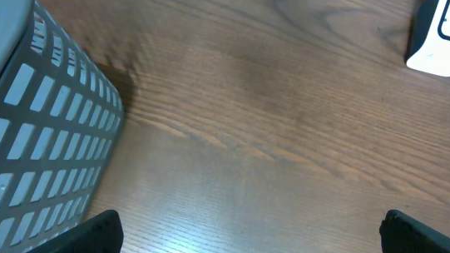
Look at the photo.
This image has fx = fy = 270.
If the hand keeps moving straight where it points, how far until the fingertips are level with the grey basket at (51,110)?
About 0.121 meters.
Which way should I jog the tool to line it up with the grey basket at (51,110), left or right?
Left.
